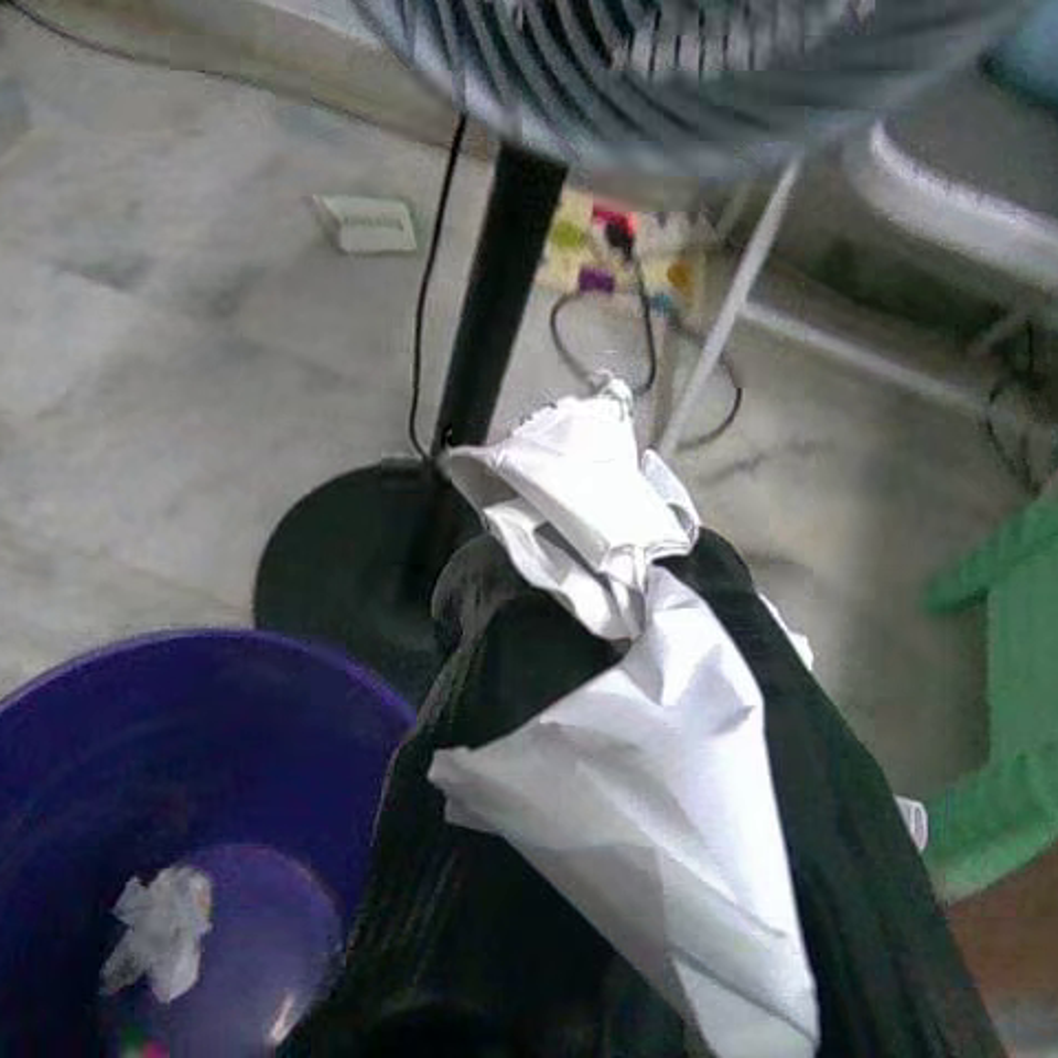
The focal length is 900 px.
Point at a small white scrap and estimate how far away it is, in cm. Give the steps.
Location: (166, 913)
Opposite edges: (125, 926), (201, 940)
Apparent size = √((201 − 125)² + (940 − 926)²) = 77 px
Actual size ≈ 5.0 cm
Depth = focal length × actual size ÷ apparent size = 900 × 5.0 ÷ 77 = 58.4 cm
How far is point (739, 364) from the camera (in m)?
1.07
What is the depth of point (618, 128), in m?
0.30
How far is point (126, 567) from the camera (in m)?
0.79
